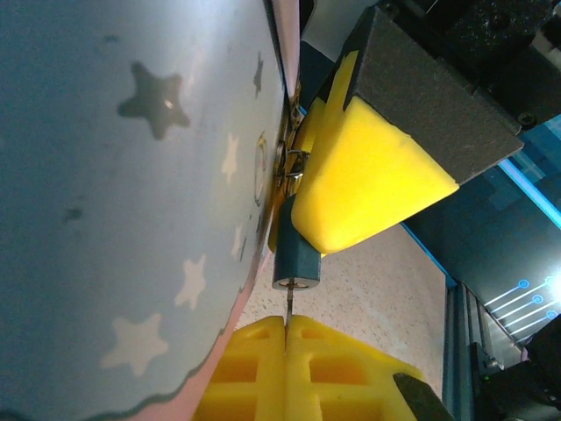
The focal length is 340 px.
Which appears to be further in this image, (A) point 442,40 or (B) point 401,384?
(A) point 442,40

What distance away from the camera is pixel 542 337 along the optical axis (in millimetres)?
380

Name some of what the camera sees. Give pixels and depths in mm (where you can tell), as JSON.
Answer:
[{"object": "star-printed tin", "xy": [131, 218]}, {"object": "key", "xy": [288, 310]}, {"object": "padlock", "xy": [296, 260], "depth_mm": 94}]

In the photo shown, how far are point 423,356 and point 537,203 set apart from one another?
42.4 cm

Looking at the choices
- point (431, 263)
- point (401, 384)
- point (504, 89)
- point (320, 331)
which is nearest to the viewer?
point (401, 384)

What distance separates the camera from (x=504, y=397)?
39.0cm

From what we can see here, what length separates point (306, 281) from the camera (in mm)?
96

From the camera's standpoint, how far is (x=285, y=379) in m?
0.063

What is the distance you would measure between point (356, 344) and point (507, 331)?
30.46 inches

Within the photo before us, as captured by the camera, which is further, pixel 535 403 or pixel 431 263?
pixel 431 263

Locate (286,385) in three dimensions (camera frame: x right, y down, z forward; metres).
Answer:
(0.001, 0.032, 0.061)

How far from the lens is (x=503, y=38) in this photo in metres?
0.104

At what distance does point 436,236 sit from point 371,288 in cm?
37.3

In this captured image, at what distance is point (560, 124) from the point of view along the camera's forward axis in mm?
583

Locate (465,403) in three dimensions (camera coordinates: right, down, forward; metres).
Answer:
(0.207, 0.216, 0.376)

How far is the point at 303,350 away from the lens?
0.072 meters

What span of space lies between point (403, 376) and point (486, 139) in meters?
0.075

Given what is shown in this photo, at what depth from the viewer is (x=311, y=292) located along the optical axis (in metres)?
0.320
